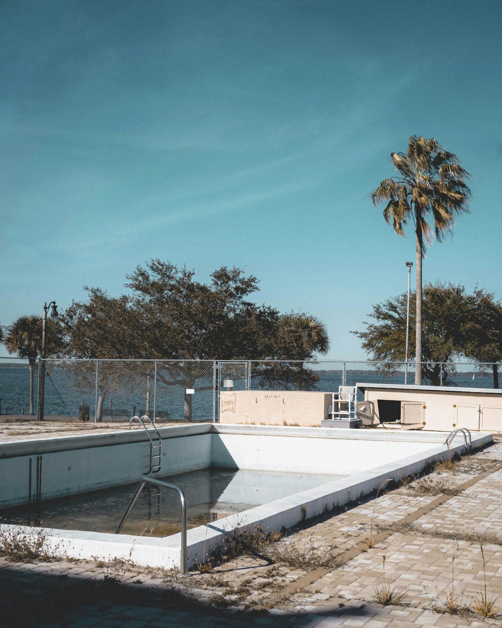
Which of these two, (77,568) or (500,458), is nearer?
(77,568)

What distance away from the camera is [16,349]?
46.5m

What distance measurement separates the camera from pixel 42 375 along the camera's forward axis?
943 inches

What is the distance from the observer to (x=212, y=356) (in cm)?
3091

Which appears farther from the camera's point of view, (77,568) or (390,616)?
(77,568)

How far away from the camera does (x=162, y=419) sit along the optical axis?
2561cm

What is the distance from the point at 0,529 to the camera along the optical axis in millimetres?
6344

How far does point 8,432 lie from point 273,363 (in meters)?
12.1

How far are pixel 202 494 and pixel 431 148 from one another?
16.7m

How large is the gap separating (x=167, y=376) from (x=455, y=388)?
14107 mm

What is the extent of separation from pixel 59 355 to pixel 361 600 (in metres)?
31.7

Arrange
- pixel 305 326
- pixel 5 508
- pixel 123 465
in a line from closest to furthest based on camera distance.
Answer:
1. pixel 5 508
2. pixel 123 465
3. pixel 305 326

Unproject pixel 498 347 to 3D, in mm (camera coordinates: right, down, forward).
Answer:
(15156, 2042, 39469)

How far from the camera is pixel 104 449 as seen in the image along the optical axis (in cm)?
1509

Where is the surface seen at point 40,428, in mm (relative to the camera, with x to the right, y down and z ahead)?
(-6651, 3623, 20375)

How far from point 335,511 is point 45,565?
3820mm

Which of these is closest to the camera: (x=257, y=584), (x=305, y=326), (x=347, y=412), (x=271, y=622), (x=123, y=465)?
(x=271, y=622)

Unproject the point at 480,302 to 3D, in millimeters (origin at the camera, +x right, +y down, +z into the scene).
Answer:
(14530, -748, 40906)

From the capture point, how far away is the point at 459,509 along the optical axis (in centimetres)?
823

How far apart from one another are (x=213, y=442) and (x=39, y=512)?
7.09m

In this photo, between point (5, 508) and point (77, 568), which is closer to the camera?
point (77, 568)

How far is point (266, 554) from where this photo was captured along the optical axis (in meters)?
6.09

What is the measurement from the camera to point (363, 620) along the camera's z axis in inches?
173
